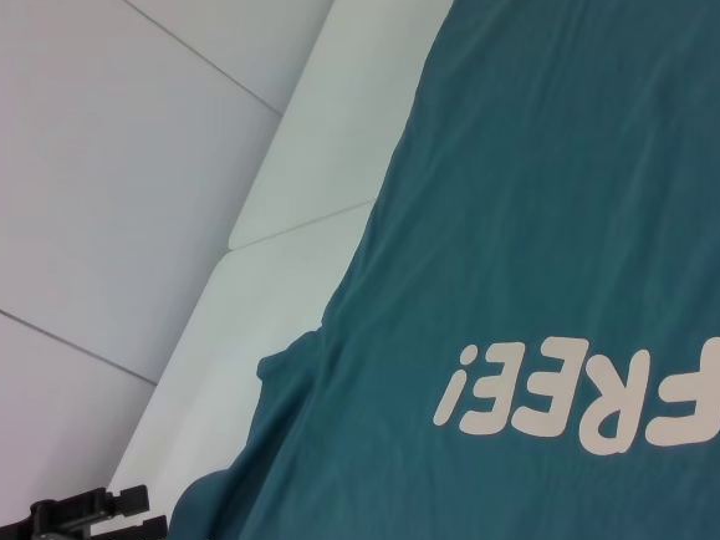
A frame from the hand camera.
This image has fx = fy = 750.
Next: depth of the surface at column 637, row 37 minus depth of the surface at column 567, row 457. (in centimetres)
11
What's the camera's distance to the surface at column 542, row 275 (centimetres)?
42
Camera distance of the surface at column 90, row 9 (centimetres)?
85
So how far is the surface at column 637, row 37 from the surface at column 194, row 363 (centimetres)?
53
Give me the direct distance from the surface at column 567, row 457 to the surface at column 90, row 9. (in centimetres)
75
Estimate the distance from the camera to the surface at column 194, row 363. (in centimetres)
79
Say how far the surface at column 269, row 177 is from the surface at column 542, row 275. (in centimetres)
53
